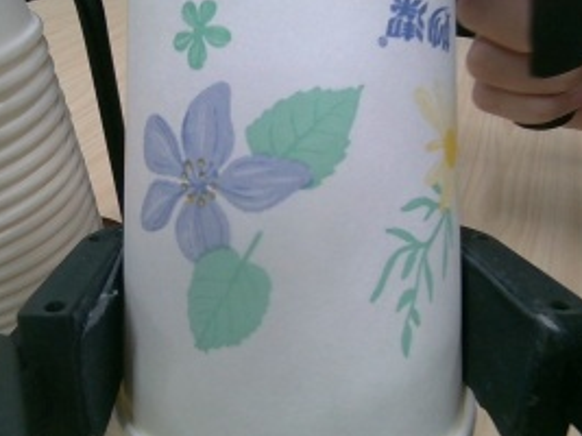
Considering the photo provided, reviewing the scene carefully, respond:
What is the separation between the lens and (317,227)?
54 mm

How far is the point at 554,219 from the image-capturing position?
25.3cm

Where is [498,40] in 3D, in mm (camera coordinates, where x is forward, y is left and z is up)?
(177, -72, 63)

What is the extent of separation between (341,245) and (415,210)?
0.01m

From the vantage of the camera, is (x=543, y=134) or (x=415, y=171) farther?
(x=543, y=134)

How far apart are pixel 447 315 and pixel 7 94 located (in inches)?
4.17

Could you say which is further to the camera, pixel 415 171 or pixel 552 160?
pixel 552 160

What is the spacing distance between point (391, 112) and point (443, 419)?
0.04 m

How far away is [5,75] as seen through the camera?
0.342 feet

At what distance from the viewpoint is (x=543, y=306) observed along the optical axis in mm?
64

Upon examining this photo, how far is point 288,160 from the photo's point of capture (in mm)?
54

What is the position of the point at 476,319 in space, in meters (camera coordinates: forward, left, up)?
(0.073, -0.027, -0.015)

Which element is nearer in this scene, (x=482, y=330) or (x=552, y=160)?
(x=482, y=330)

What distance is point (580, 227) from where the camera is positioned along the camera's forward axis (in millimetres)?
249

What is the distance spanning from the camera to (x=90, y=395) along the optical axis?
5.8 cm

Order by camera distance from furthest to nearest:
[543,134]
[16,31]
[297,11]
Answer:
1. [543,134]
2. [16,31]
3. [297,11]

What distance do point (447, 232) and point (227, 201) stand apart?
0.096 feet

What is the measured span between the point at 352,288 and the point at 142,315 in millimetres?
27

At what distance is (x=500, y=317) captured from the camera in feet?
0.22

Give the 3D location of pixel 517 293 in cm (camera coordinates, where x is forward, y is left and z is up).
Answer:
(6.7, -3.0, -1.0)

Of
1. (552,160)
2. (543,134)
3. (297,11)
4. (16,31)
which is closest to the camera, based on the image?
(297,11)

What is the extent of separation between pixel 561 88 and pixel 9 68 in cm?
18.5

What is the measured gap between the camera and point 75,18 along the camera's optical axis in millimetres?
492
